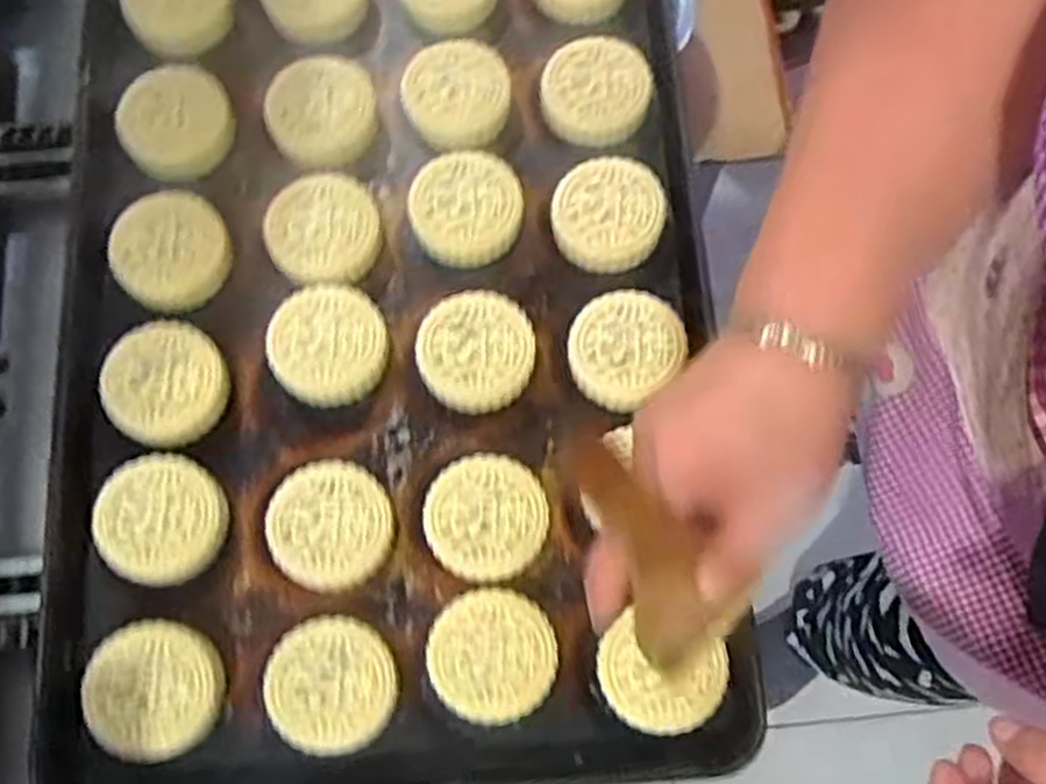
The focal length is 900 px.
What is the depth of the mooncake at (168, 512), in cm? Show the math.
Opposite edges: (90, 520), (230, 520)
Real span ~ 8.1 cm
Span in the image = 230 - 90 = 140 px
Depth = focal length * real span / span in the image = 900 * 8.1 / 140 = 52.1 cm
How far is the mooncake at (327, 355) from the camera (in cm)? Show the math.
Opposite edges: (264, 347), (390, 347)
Real span ~ 7.8 cm
Span in the image = 390 - 264 = 126 px
Depth = focal length * real span / span in the image = 900 * 7.8 / 126 = 55.7 cm
